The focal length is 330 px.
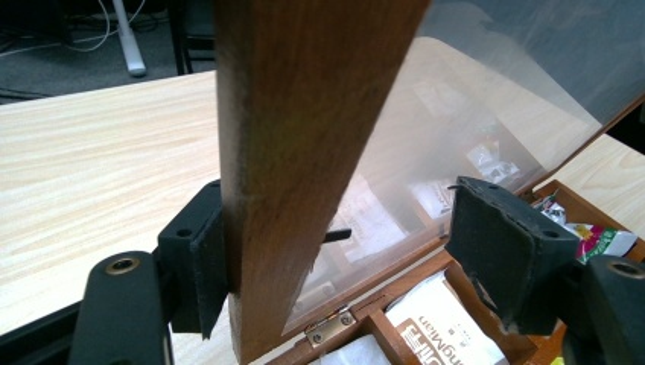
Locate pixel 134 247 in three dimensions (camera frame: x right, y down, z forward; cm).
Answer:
(-12.7, 4.3, 22.2)

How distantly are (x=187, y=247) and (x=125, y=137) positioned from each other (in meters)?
0.276

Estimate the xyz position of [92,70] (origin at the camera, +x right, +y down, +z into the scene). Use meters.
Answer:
(-0.984, -0.479, 1.397)

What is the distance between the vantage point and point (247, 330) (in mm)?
96

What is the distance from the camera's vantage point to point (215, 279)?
0.077 m

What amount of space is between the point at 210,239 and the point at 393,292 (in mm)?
122

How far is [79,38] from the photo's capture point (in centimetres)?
156.1

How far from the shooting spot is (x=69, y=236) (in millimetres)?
220

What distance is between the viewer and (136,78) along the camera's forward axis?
1411 mm

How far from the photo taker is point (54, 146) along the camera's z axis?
0.897ft

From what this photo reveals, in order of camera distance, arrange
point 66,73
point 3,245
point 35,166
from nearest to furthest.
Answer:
point 3,245 → point 35,166 → point 66,73

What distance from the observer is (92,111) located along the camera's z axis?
312 mm

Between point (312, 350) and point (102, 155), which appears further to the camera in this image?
point (102, 155)

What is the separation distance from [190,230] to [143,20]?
2174mm

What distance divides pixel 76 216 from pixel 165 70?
147.2 centimetres

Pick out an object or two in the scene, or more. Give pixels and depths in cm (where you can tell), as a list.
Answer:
- small brass hinge (330, 329): 15.3 cm
- lid (305, 152)

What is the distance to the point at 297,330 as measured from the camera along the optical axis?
150 mm
